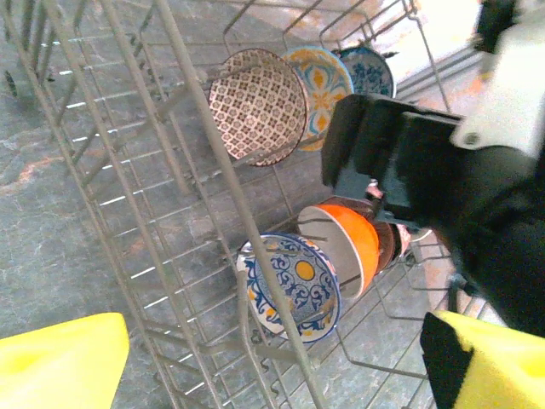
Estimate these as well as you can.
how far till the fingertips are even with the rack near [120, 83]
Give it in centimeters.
Approximately 30.6 cm
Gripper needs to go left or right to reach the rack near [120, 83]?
Left
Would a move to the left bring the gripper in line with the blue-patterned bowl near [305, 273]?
No
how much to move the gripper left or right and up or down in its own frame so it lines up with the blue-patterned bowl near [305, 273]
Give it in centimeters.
Right 3.6 cm, down 15.6 cm
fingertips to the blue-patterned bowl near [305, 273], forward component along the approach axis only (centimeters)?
Approximately 23.2 cm
